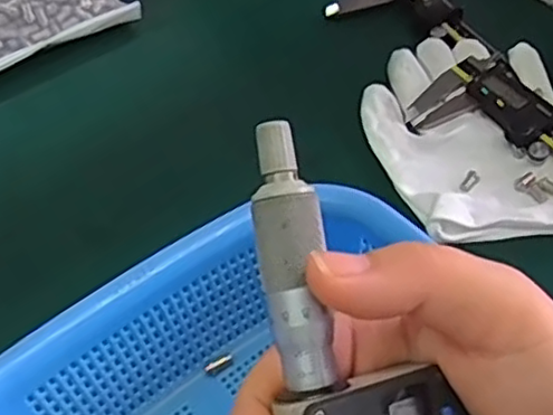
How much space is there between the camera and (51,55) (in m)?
0.52

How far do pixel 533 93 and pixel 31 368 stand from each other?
0.31 meters

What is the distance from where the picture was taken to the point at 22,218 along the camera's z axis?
0.44m

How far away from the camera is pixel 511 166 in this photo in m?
0.41

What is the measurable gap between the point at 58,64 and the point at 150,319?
268mm

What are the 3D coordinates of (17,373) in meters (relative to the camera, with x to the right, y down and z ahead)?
(-0.095, 0.061, 0.290)

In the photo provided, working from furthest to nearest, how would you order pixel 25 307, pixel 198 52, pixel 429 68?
pixel 198 52 → pixel 429 68 → pixel 25 307

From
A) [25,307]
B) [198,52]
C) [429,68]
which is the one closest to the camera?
[25,307]

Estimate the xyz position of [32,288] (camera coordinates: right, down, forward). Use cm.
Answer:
(-13.0, 4.3, 42.1)

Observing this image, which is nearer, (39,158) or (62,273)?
(62,273)

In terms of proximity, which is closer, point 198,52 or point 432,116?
point 432,116

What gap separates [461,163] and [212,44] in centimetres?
21.4

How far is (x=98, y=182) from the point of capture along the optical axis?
17.61 inches

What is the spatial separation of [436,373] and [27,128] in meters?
0.37

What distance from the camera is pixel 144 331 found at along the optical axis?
319 mm

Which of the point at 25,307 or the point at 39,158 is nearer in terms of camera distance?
the point at 25,307

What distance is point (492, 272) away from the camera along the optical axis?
6.64 inches

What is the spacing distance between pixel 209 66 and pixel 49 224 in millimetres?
150

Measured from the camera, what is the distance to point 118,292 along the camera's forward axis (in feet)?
1.00

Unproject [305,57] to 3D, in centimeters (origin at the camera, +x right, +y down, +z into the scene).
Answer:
(2.1, -10.5, 49.7)

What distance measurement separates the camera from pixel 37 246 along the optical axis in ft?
1.42

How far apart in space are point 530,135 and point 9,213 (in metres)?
0.31

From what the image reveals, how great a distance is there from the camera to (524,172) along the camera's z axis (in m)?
0.40
